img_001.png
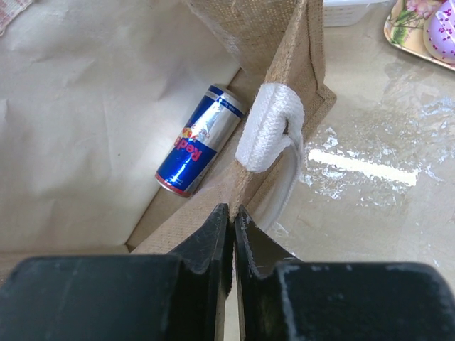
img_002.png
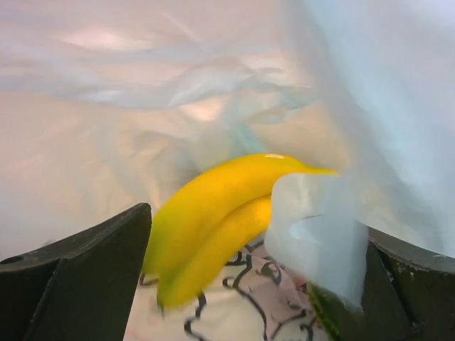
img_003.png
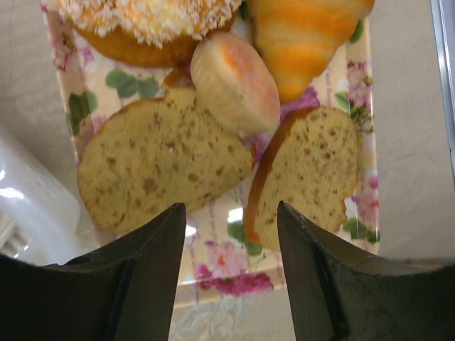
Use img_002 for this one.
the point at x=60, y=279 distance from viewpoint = 7 centimeters
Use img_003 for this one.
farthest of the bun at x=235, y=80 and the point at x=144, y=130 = The point at x=144, y=130
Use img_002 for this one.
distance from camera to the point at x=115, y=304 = 11 centimeters
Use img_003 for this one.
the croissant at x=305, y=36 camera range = 16 centimeters
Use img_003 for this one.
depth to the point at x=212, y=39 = 14 centimeters
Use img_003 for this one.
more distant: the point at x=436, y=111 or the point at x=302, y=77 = The point at x=436, y=111
